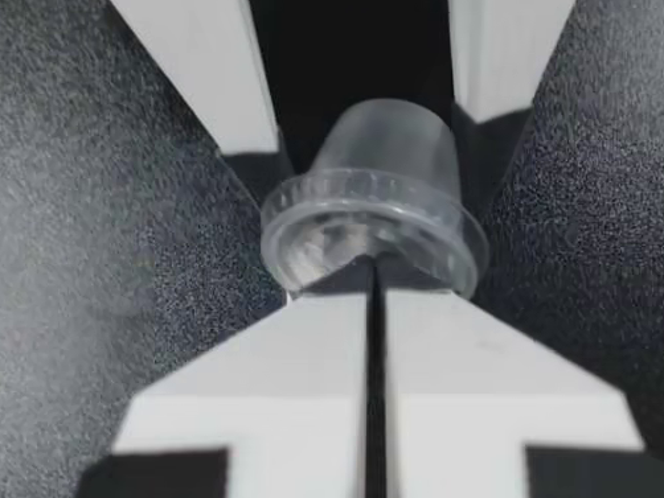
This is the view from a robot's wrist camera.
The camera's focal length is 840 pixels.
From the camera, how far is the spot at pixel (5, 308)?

It's about 19.1 cm away.

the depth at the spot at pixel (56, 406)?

Roughly 18.7 cm from the viewpoint.

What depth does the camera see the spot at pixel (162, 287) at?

19.1 cm from the camera.

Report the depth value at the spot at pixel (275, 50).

Somewhere near 19.8 cm.

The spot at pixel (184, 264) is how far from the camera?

About 19.1 cm.

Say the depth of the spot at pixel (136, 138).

That's 19.7 cm.

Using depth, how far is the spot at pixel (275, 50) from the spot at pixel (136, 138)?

Roughly 3.8 cm in a straight line.

